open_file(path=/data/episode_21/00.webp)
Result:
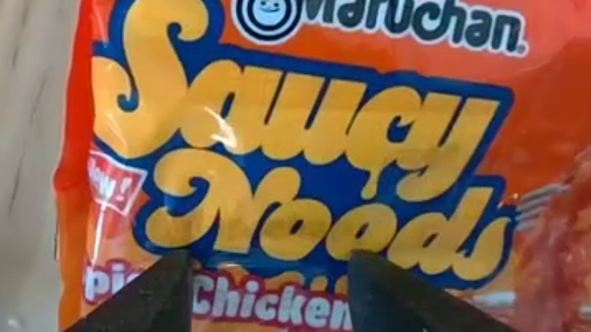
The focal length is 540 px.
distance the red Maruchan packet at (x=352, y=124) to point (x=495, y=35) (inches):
1
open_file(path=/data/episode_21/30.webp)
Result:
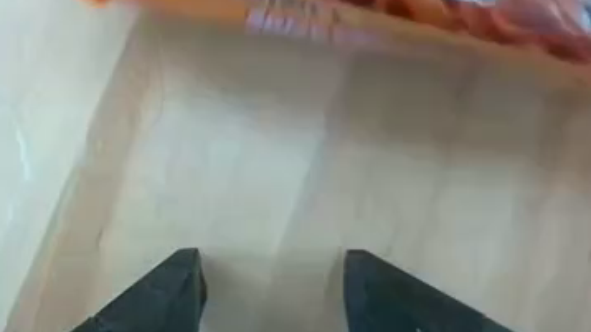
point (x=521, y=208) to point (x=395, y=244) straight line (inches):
1
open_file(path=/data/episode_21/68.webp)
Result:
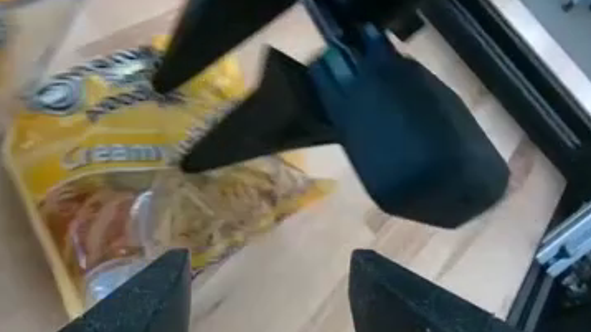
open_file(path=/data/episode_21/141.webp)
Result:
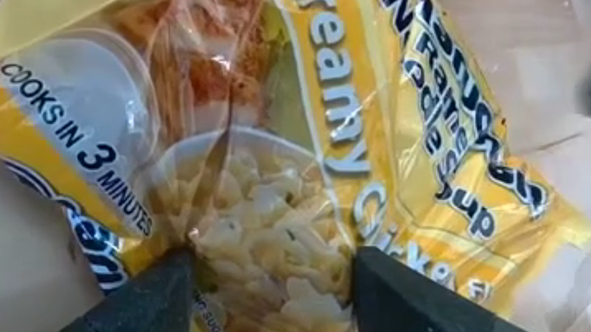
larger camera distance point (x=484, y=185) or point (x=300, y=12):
point (x=484, y=185)
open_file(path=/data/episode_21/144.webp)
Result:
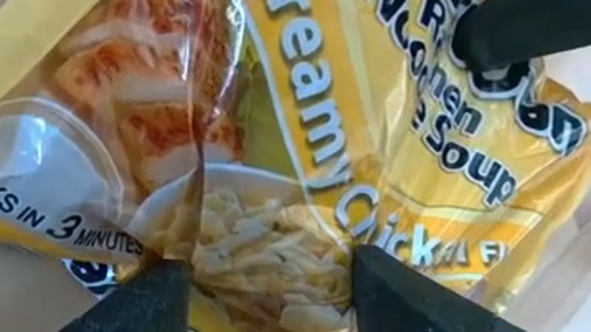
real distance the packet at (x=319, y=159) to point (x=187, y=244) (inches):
1
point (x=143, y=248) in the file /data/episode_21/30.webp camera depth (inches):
4
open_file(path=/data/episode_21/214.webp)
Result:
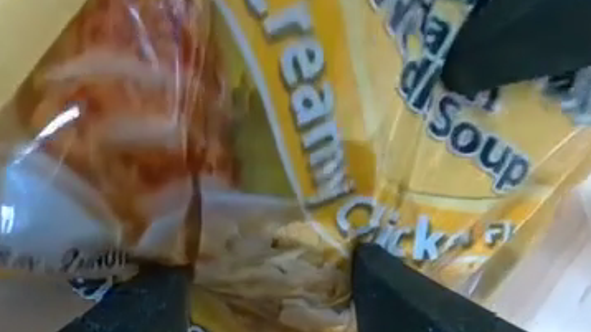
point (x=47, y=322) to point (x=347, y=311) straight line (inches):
2
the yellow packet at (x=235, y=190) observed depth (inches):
4
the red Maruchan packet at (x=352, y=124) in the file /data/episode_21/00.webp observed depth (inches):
4
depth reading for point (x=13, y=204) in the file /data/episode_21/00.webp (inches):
5
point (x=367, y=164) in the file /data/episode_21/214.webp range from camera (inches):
4
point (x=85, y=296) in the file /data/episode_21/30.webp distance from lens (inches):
4
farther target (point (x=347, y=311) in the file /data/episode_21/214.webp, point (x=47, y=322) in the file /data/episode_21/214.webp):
point (x=347, y=311) in the file /data/episode_21/214.webp
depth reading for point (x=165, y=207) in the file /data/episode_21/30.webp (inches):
4
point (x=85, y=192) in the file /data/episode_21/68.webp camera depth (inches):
8
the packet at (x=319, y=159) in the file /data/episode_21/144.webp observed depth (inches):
4
